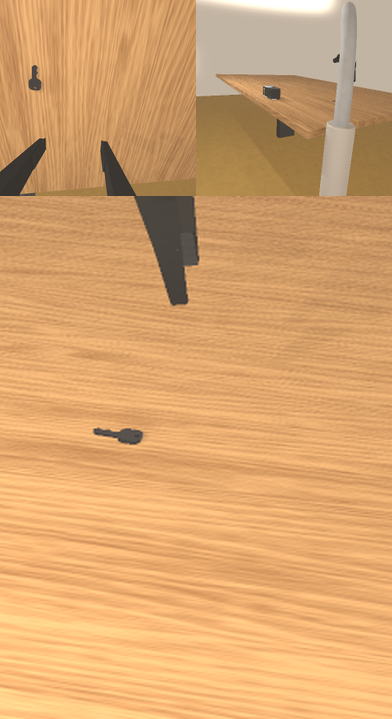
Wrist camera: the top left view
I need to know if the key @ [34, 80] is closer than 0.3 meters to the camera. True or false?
true

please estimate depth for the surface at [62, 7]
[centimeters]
18.3

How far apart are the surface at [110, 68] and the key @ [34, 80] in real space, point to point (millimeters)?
126

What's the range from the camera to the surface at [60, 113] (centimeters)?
24.1

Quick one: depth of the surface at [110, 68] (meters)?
0.228

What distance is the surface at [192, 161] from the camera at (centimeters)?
37.1

